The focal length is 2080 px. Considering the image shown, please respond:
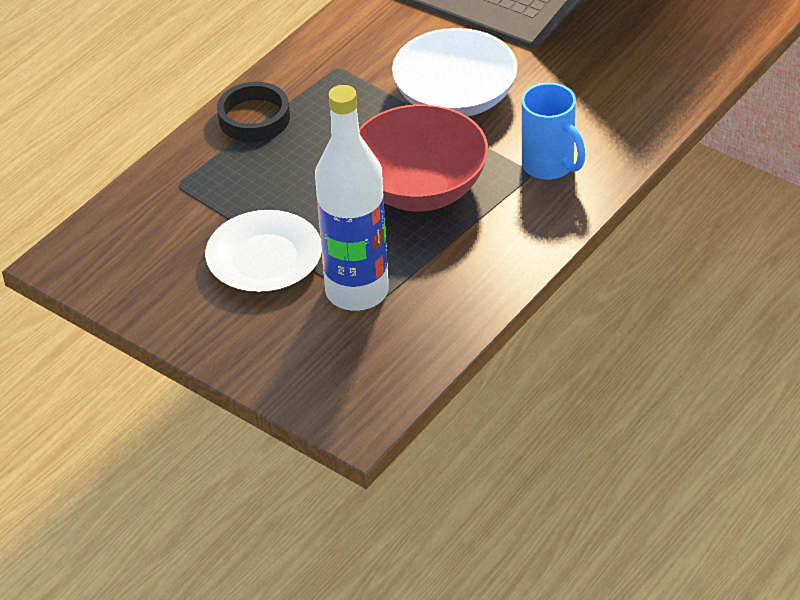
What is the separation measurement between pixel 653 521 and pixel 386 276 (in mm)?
767

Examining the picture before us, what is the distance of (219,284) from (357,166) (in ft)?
0.927

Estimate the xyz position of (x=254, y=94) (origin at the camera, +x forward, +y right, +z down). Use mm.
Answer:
(2729, -191, -270)

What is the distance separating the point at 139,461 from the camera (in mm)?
3138

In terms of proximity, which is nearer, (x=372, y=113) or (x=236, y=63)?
(x=372, y=113)

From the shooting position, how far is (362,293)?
2.438m

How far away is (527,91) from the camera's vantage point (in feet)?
8.429

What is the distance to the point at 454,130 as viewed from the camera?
2.617 m

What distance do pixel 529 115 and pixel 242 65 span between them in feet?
4.393

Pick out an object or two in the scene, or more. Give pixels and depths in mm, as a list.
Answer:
- mug (550, 132): 2550 mm

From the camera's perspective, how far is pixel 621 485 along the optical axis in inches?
120.87

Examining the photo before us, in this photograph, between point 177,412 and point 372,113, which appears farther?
point 177,412

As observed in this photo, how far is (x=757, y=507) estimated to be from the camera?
3.032 metres

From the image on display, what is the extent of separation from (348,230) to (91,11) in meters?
1.708

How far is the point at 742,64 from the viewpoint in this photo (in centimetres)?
275.2

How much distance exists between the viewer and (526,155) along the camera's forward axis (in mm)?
2597

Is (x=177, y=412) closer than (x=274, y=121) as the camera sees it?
No

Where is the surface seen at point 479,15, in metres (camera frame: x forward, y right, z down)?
(2.827, 0.108, -0.387)
